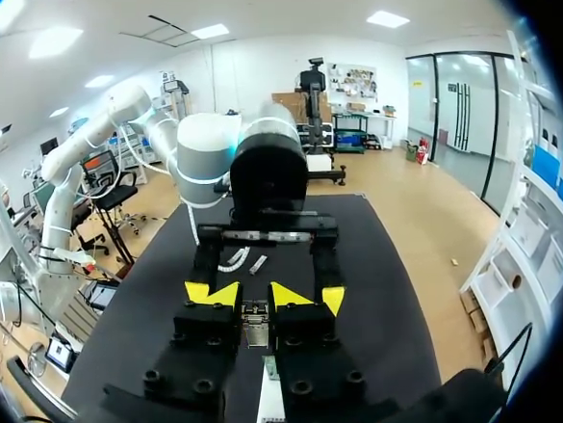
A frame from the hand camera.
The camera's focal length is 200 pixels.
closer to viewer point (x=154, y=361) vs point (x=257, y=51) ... point (x=154, y=361)
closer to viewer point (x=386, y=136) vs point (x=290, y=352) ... point (x=290, y=352)
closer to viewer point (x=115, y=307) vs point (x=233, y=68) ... point (x=115, y=307)
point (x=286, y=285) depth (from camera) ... 15.3 in
